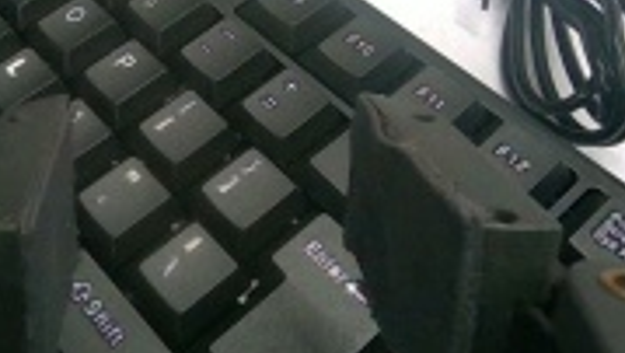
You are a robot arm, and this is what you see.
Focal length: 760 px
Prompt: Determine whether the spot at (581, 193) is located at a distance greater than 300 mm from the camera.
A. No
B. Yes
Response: A

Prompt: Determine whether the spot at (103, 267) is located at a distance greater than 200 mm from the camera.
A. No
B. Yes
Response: A

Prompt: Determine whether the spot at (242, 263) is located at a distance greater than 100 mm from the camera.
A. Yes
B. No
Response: A

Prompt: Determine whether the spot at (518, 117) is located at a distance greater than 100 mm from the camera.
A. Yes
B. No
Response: A

